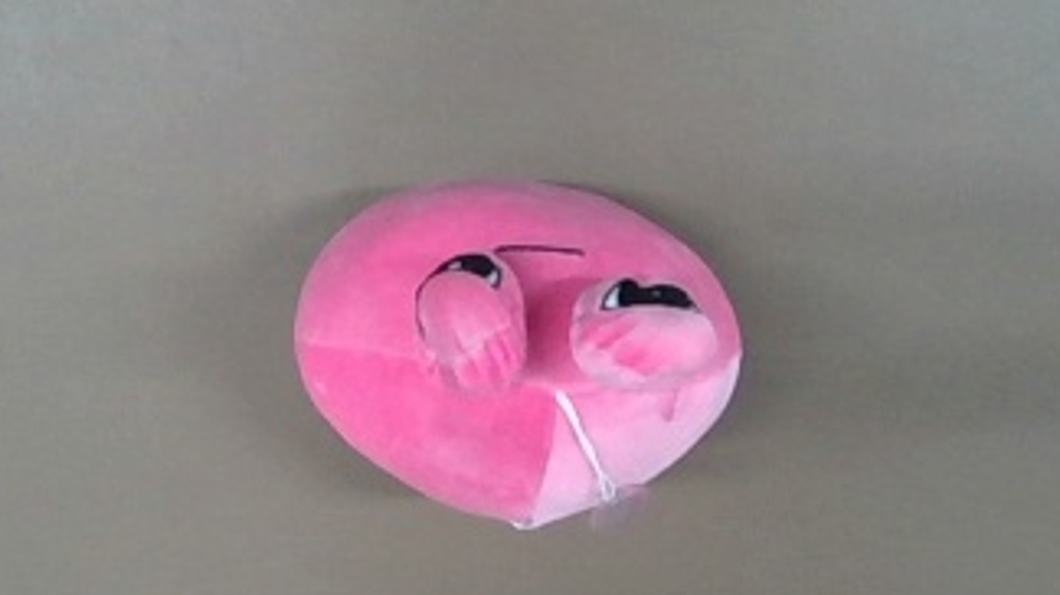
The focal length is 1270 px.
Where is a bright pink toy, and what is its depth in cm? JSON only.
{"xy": [561, 387], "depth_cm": 51.0}
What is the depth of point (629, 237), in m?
0.547
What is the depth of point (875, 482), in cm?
64.3
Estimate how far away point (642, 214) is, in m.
0.623
